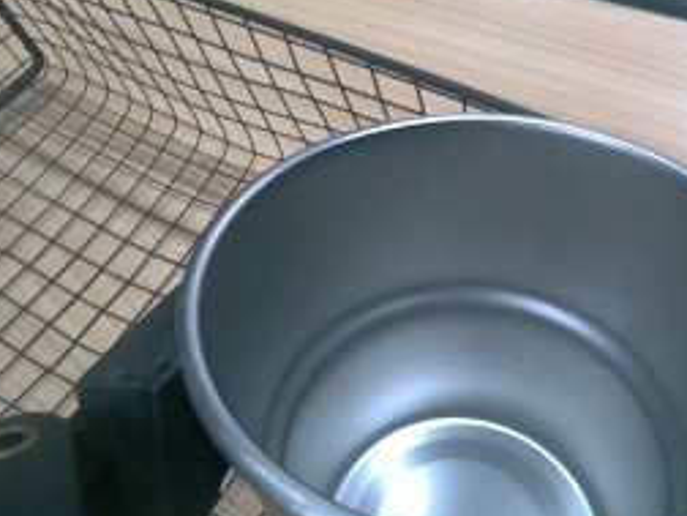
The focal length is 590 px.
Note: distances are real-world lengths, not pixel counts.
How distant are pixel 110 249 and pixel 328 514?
19.9 cm

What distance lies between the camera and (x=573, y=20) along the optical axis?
250mm

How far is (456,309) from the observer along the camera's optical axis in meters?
0.12

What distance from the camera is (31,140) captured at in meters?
0.27

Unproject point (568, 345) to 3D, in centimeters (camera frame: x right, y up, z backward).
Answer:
(4.3, -1.7, -10.9)

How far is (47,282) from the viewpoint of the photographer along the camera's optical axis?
227 mm

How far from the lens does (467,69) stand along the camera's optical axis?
0.806 ft

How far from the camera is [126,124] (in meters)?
0.26

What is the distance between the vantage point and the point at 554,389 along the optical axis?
113 mm

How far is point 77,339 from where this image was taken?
212 millimetres

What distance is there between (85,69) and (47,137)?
1.58 inches

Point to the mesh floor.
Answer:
(14, 211)

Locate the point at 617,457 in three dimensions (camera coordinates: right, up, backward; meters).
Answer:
(0.049, -0.036, -0.100)

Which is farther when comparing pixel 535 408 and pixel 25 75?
pixel 25 75

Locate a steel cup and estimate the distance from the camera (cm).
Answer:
(502, 378), 11.9 cm

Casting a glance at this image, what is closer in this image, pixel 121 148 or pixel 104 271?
pixel 104 271

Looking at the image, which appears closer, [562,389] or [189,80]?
[562,389]

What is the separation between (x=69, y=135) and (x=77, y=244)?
59 mm
